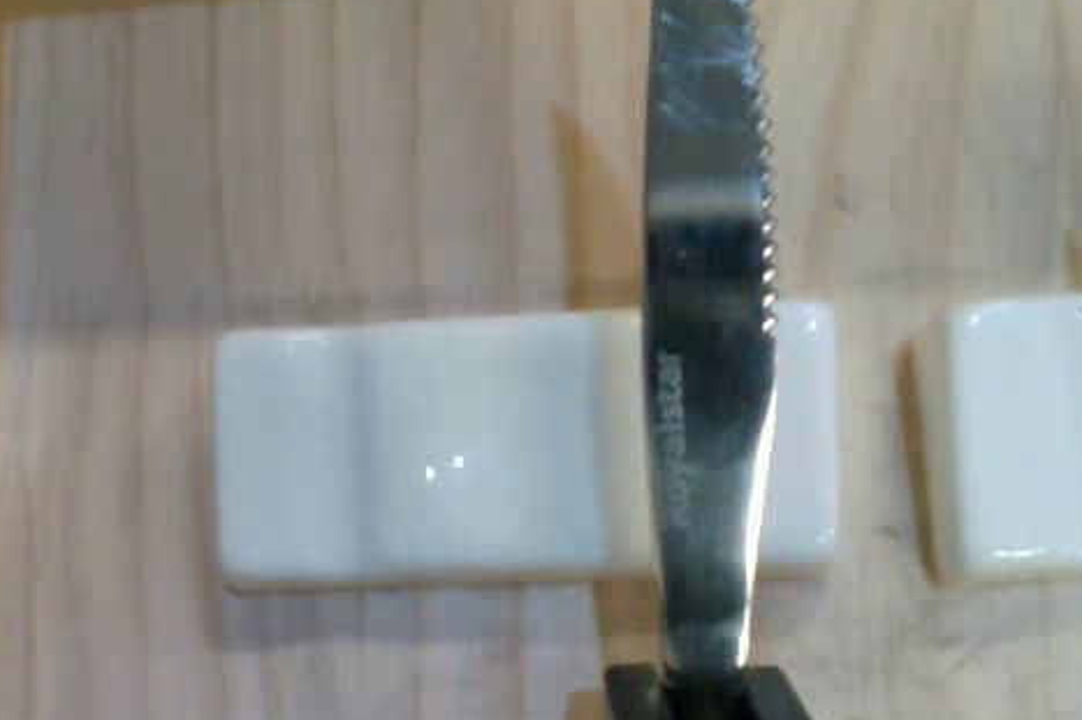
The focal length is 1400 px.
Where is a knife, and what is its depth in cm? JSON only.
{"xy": [710, 276], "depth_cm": 16.2}
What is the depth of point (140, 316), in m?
0.268
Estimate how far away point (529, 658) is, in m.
0.244
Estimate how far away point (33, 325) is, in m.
0.272
